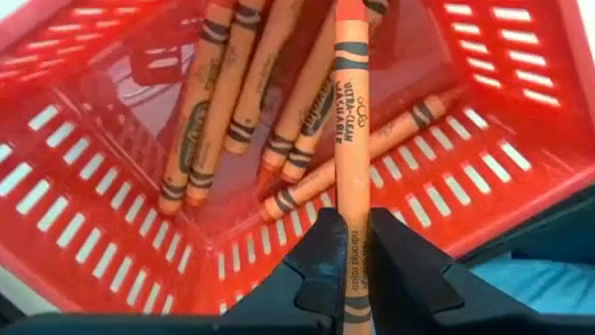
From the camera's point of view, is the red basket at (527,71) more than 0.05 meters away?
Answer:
Yep.
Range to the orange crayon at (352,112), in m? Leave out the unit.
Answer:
0.098
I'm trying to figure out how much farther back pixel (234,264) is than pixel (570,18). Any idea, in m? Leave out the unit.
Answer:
0.078
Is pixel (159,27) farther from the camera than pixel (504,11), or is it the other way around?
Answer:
pixel (159,27)
